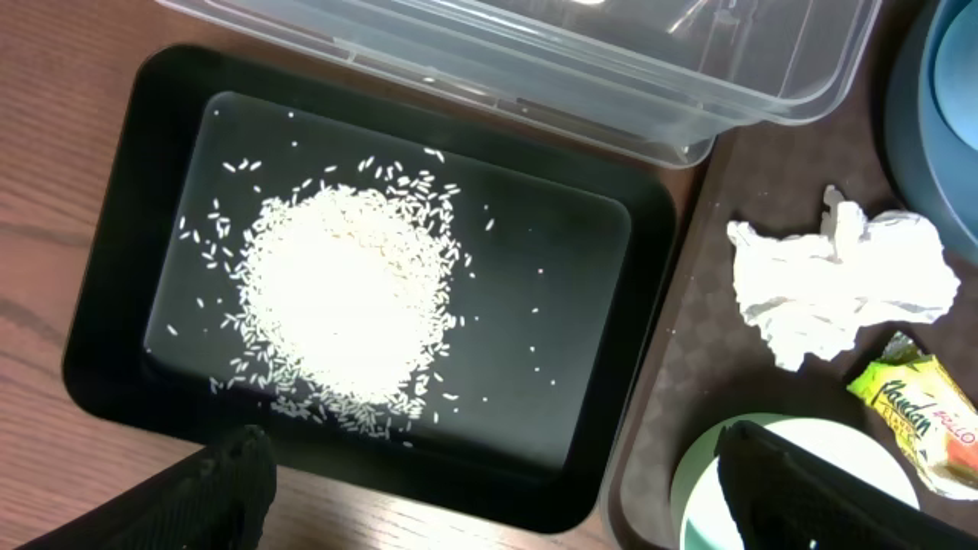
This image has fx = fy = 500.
The black tray has a width of 0.20 m.
The span of the black tray along its longest direction is 0.28 m.
The camera is separated from the black tray by 0.28 m.
